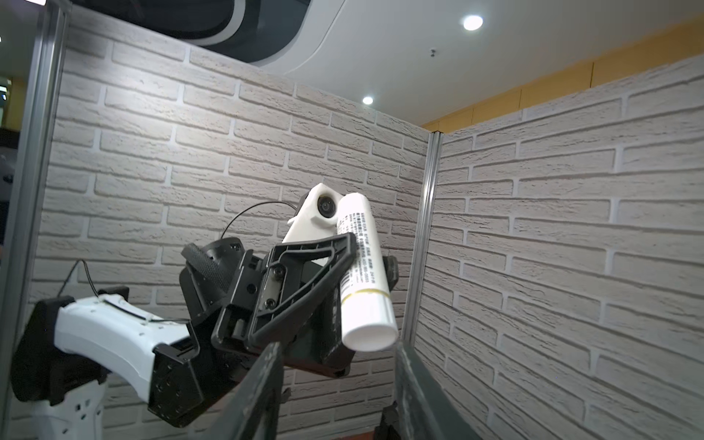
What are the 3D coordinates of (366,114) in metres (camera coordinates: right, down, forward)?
(0.091, -0.316, 0.831)

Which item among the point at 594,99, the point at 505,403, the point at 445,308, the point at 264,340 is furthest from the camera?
the point at 445,308

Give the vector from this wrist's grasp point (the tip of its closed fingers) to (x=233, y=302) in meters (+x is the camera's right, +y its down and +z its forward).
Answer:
(-0.071, 0.003, 0.069)

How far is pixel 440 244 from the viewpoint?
88.0 centimetres

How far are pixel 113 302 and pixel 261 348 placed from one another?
11.45 inches

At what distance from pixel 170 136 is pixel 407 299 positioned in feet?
2.942

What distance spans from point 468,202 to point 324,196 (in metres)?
0.702

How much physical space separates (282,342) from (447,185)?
860 mm

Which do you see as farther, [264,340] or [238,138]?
[238,138]

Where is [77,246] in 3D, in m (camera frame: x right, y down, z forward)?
(-0.595, 0.066, 0.561)

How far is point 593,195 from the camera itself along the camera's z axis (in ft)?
1.692

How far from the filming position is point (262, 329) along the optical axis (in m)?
0.149

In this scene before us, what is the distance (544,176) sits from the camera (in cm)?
60.2

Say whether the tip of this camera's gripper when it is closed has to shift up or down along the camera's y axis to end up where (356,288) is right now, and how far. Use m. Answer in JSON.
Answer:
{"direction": "up", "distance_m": 0.019}

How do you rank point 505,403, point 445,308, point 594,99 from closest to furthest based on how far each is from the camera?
point 594,99 < point 505,403 < point 445,308

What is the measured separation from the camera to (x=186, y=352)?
0.785ft

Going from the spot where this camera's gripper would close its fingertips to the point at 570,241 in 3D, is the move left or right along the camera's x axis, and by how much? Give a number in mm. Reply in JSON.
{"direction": "right", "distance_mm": 507}

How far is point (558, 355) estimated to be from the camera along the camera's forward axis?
538 mm

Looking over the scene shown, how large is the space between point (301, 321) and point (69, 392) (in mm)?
411

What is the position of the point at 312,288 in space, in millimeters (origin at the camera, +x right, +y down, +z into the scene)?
(-15, 37, 136)

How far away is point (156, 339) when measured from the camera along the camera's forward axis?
252 mm

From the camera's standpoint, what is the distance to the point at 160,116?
1.996 ft

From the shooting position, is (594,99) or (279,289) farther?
(594,99)

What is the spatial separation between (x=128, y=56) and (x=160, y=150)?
0.680 ft

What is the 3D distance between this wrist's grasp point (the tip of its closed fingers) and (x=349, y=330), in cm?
1.2

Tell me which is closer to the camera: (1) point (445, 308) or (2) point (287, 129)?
(2) point (287, 129)

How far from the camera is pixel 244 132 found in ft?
2.246
